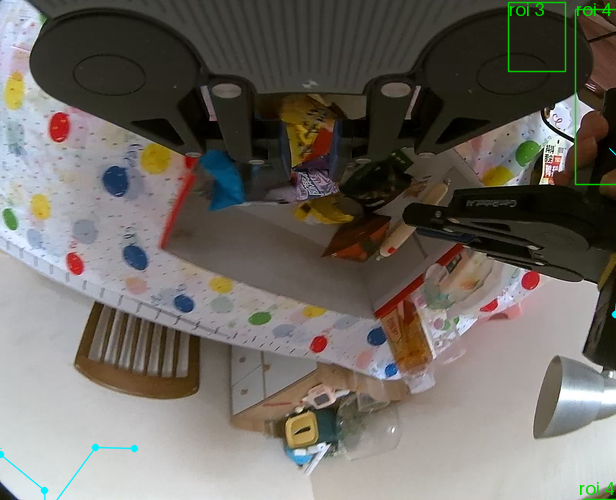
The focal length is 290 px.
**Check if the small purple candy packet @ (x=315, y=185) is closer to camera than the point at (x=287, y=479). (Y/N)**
Y.

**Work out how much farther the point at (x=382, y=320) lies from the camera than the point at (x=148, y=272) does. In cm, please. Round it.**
10

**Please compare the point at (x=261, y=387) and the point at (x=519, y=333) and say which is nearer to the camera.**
point at (x=519, y=333)

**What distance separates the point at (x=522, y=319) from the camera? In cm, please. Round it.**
58

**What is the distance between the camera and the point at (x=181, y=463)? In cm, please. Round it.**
71

